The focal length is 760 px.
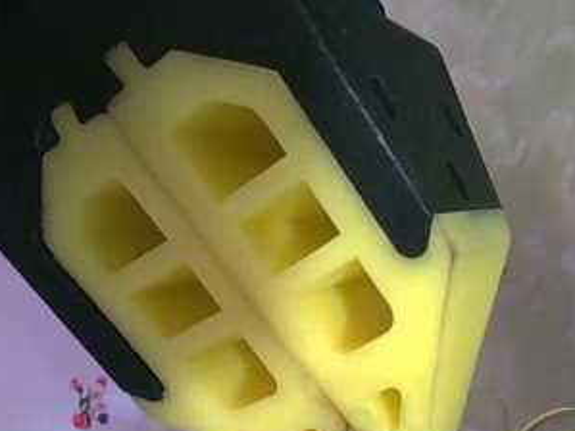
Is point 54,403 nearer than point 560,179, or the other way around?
point 560,179

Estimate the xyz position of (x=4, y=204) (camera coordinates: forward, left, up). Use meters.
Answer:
(0.099, 0.035, 0.001)

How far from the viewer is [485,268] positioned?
96 millimetres

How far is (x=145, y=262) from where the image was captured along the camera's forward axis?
0.10m

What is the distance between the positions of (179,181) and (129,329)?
2.3cm

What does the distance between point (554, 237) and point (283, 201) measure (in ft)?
0.94

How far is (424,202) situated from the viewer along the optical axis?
0.270ft

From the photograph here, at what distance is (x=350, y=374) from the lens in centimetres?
9.2

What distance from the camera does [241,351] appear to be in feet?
0.34

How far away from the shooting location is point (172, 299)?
102 mm

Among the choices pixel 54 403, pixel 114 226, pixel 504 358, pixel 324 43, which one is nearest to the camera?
pixel 324 43

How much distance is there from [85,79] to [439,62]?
0.190 ft

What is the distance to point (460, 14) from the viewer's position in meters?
0.52

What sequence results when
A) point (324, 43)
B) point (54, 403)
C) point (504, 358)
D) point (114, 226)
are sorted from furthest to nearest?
point (54, 403) > point (504, 358) > point (114, 226) > point (324, 43)

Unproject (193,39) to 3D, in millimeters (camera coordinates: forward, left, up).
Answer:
(84, 10, 18)

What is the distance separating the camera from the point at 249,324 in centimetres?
9.5

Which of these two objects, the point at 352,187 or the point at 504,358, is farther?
the point at 504,358

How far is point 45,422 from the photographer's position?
77.0cm

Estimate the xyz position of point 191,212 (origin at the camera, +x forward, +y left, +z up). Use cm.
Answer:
(9.1, 1.1, 0.0)

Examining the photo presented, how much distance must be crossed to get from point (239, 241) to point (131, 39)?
0.03 meters

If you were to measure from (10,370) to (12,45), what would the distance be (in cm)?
76.0

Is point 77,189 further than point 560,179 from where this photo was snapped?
No
